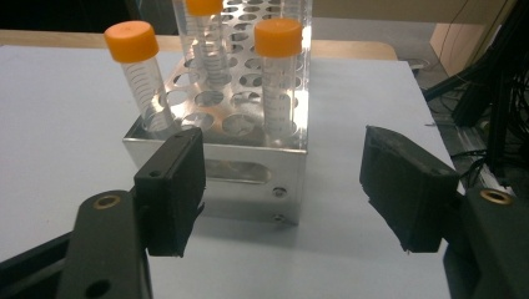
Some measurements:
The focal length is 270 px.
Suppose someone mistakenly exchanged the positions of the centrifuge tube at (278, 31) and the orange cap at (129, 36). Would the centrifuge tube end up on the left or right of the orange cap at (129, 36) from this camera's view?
left
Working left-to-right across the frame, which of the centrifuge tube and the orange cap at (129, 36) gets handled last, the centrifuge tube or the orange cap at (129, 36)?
the centrifuge tube
